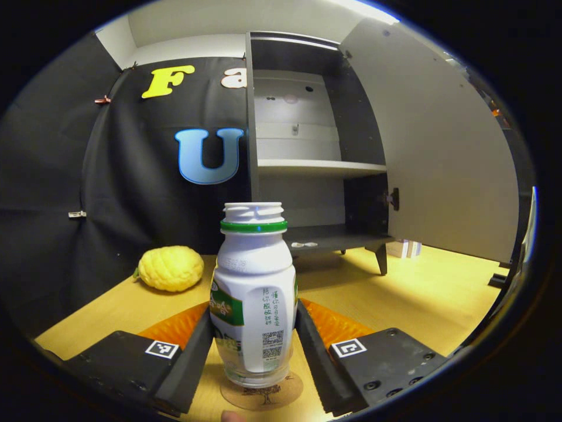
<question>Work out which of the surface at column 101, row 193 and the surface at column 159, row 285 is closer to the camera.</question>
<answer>the surface at column 159, row 285</answer>
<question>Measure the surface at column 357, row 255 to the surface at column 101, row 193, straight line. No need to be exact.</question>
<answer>113 cm</answer>
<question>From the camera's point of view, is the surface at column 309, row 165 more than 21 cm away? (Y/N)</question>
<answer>Y</answer>
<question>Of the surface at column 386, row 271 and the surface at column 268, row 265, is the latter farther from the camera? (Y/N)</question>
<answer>N</answer>
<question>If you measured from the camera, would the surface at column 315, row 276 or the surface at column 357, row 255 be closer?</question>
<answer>the surface at column 315, row 276</answer>
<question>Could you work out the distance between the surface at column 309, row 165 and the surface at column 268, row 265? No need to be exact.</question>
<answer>33 cm</answer>
